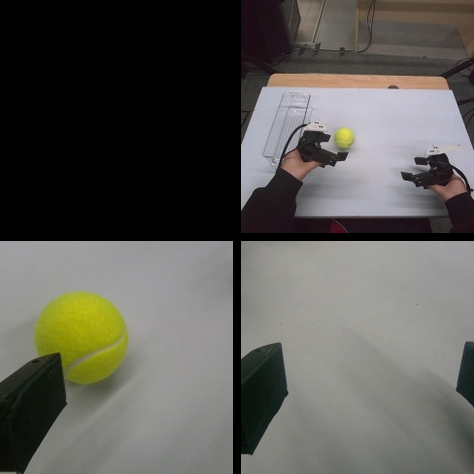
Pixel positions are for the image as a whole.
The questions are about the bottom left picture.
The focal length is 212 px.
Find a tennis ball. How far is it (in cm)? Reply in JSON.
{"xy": [81, 337], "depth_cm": 12.7}
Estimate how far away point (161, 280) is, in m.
0.262
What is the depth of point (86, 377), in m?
0.142
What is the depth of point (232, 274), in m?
0.308
